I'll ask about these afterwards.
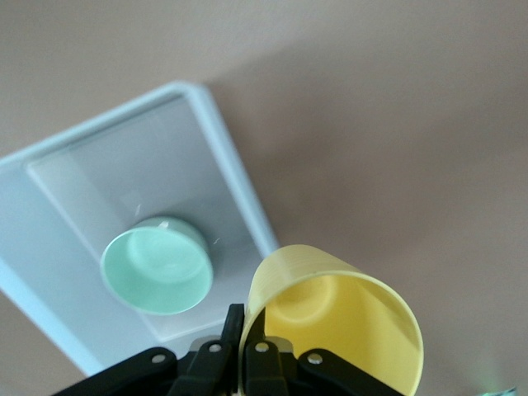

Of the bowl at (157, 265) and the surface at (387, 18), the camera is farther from the bowl at (157, 265).
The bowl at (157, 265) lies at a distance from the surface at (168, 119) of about 7.4 inches.
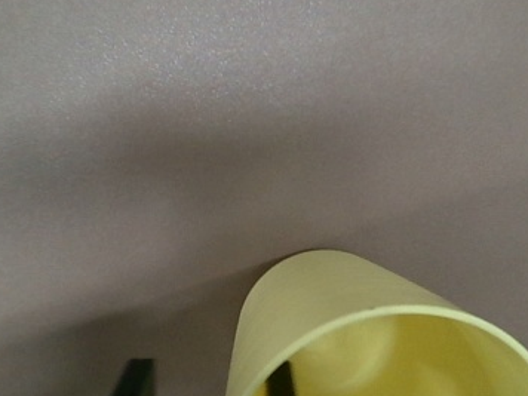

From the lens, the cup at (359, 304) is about 4.9 inches away.
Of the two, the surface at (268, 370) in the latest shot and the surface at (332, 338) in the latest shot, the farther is the surface at (332, 338) in the latest shot.
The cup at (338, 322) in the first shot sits 7.8 inches from the camera.
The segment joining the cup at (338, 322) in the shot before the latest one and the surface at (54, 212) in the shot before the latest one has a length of 13.5 inches.
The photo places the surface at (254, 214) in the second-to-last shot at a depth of 15.0 inches.
